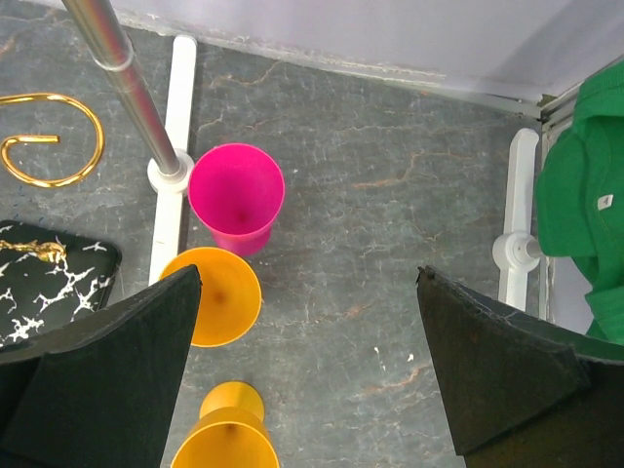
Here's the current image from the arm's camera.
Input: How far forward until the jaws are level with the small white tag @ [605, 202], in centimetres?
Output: 16.0 centimetres.
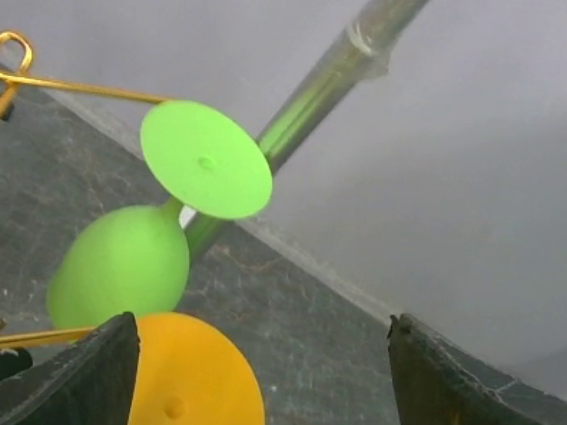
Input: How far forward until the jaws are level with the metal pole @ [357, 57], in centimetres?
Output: 15.4 centimetres.
